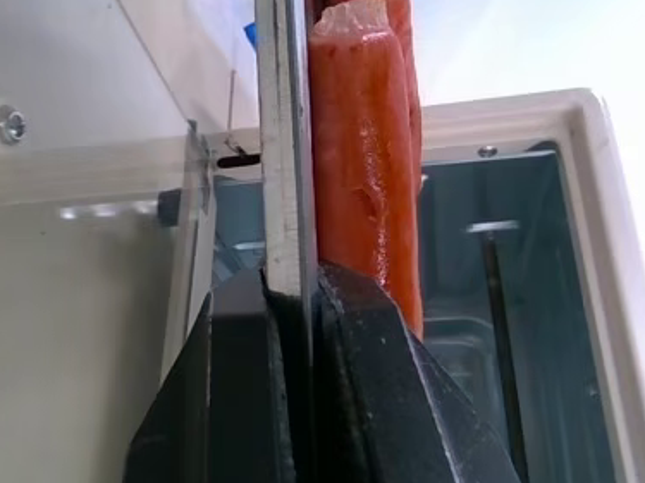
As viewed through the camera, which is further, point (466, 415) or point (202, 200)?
point (202, 200)

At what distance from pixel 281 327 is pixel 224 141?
0.721 feet

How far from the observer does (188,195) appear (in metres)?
0.284

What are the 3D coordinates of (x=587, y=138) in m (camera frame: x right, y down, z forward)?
(0.096, -0.038, 0.259)

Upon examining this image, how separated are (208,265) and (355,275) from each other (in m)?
0.188

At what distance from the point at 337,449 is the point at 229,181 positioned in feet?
0.779

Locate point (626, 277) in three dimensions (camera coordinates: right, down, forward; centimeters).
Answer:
(10.0, 1.2, 23.7)

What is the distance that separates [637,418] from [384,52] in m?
0.165

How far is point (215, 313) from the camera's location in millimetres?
74

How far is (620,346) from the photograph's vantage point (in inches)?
9.03

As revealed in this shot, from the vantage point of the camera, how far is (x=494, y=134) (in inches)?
11.24

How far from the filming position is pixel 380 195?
0.342 feet

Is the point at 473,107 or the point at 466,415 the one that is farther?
the point at 473,107

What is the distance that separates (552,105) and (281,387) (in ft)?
0.781

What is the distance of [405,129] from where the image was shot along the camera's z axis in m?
0.108

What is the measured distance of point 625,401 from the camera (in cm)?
22.4

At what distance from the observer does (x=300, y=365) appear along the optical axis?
0.254 ft

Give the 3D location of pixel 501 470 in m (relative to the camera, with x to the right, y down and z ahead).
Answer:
(0.016, 0.021, 0.065)

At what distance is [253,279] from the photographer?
0.275ft
